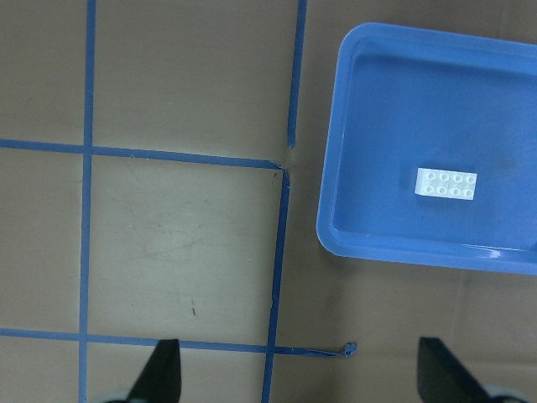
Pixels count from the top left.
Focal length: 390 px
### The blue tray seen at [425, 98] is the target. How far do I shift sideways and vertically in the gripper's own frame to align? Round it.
17 centimetres to the right and 15 centimetres up

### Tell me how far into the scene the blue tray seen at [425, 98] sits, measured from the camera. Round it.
about 47 centimetres

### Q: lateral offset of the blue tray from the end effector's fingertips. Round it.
17 centimetres to the right

